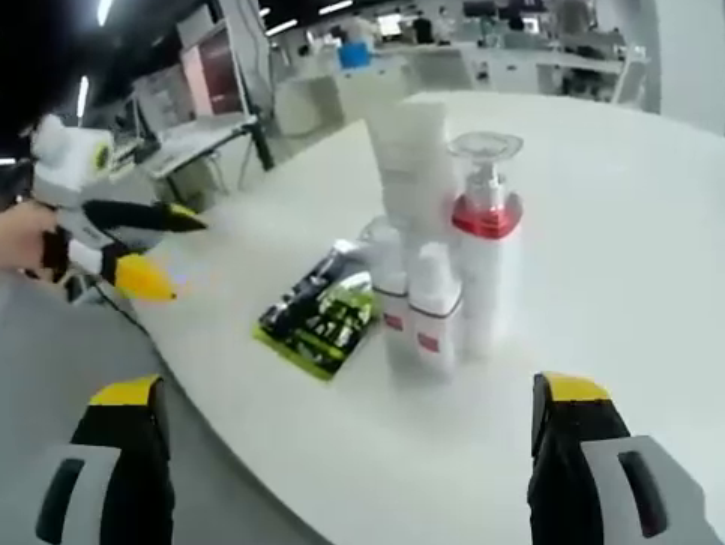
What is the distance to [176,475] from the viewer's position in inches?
7.80

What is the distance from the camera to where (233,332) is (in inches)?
12.72

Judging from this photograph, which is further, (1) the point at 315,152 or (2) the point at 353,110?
(2) the point at 353,110

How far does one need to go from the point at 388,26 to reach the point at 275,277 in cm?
491.8

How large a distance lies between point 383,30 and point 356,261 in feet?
16.094

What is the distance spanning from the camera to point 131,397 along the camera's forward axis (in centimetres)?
7.8

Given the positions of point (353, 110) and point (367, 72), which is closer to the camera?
point (367, 72)

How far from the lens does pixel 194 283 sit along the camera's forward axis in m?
0.412

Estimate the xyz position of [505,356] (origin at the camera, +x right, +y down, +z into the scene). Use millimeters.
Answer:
(117, 71, 237)

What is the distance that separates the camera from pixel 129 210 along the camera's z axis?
0.248 metres

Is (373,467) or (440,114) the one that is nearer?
(440,114)

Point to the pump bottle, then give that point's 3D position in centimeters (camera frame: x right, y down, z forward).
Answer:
[485,260], at (7.2, -0.6, 17.7)

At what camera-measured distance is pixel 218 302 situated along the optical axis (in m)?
0.368

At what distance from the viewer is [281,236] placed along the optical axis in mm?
455

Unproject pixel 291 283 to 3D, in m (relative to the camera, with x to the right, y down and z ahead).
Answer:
(-0.082, 0.013, 0.367)

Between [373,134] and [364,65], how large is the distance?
3076 millimetres

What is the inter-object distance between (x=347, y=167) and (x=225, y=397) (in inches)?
19.16

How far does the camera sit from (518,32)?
277.2 centimetres
